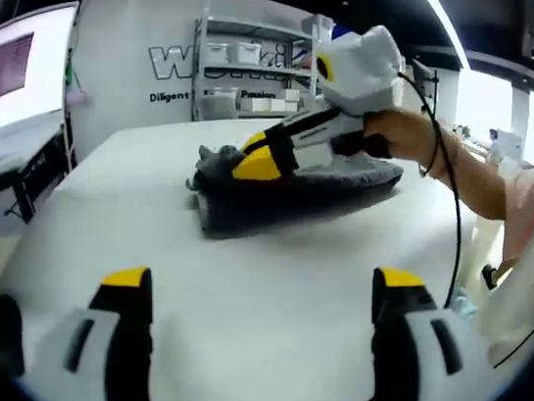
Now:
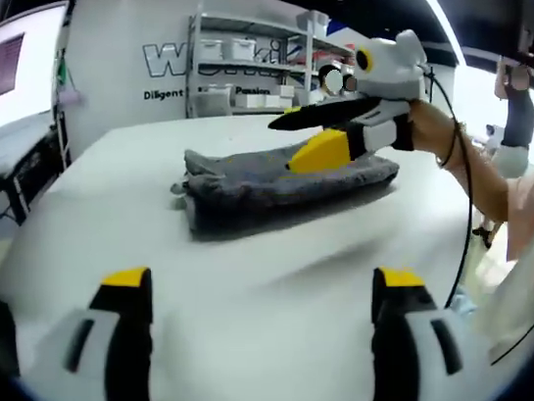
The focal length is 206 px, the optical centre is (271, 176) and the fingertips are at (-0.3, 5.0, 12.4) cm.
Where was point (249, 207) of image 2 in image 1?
[260, 206]
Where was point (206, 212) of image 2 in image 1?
[218, 211]
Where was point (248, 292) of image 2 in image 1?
[252, 292]
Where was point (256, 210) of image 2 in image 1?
[266, 209]
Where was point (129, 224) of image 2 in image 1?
[138, 223]
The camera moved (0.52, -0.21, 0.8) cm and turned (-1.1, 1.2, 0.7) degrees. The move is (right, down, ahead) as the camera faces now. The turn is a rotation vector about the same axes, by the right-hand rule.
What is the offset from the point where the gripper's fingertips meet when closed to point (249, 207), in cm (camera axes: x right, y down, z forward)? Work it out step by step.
In image 1: (260, 206)
Lens distortion: small
With the camera's turn undone = (260, 206) rotated by (1.1, -1.2, -0.7) degrees = (256, 202)
Parallax in x = 256 - 249 = 7 px, too small to triangulate
Depth: about 21.5 cm
Right of the camera = (x - centre x) * depth / focal length = (249 - 271) * 21.5 / 206 = -2.3 cm
Down from the camera = (y - centre y) * depth / focal length = (207 - 176) * 21.5 / 206 = 3.2 cm
From the fingertips = (right, down, depth) - fingertips = (-2.3, 3.2, 21.5) - (-0.3, 5.0, 12.4) = (-2.0, -1.8, 9.1) cm
Between the fingers? no
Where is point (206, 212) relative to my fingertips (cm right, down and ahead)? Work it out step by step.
In image 1: (218, 211)
Lens distortion: small
With the camera's turn undone = (218, 211) rotated by (1.1, -1.2, -0.7) degrees = (214, 208)
Parallax in x = 214 - 206 = 8 px, too small to triangulate
Depth: about 20.0 cm
Right of the camera: about -6.6 cm
Down from the camera: about 3.6 cm
From the fingertips = (right, down, depth) - fingertips = (-6.6, 3.6, 20.0) - (-0.3, 5.0, 12.4) = (-6.3, -1.4, 7.6) cm
Between the fingers? no
